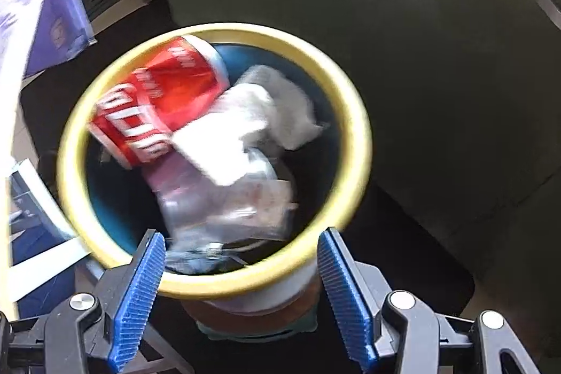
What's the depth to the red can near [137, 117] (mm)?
roughly 236 millimeters
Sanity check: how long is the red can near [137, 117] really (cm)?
roughly 11.5 centimeters
